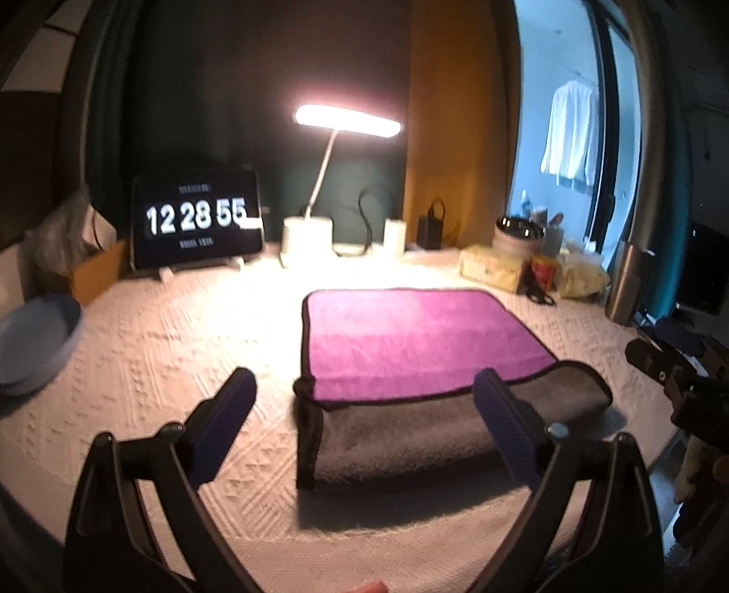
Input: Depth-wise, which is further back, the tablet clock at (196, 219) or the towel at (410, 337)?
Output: tablet clock
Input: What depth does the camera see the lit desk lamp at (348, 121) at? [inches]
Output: 13.2
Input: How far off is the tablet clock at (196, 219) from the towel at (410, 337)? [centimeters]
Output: 40.5
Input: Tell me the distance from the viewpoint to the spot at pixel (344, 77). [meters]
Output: 0.412
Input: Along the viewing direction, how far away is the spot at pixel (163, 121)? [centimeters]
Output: 36.2
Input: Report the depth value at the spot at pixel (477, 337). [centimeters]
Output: 31.6
